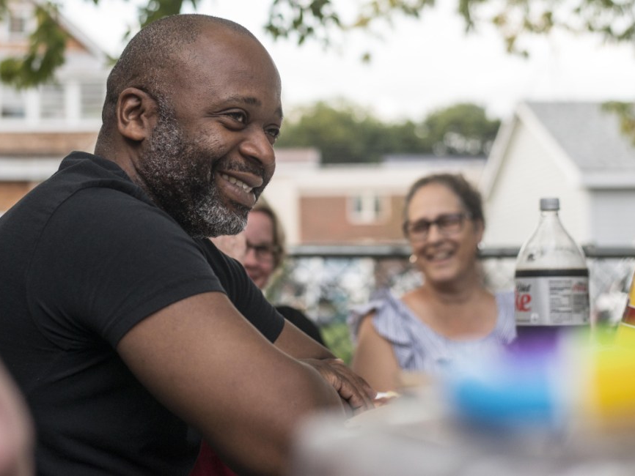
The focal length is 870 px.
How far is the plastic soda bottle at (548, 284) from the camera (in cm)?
206.8
